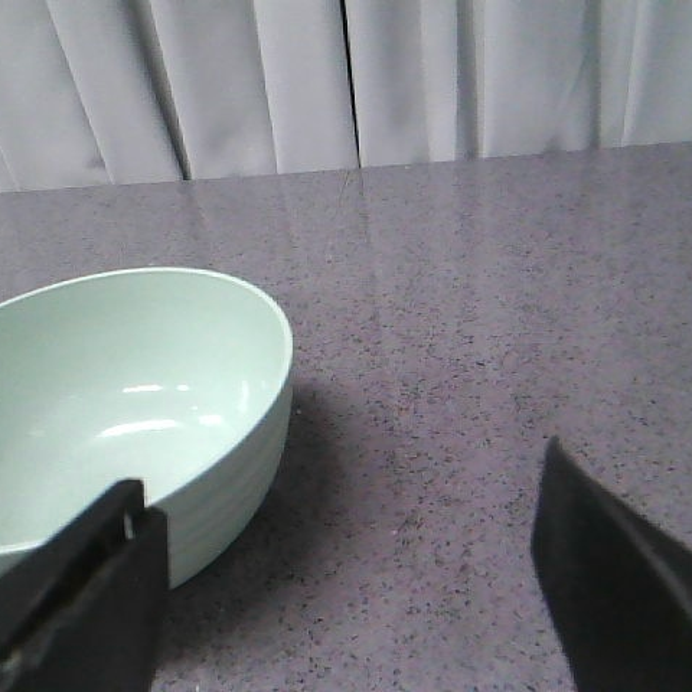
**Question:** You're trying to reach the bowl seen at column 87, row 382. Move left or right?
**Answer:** Left for the bowl seen at column 87, row 382.

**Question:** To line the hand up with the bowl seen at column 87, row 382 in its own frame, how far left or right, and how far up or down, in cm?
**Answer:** Shift 14.5 cm left and 10.1 cm down.

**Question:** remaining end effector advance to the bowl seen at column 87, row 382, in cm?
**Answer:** The bowl seen at column 87, row 382 is 27.3 cm ahead.

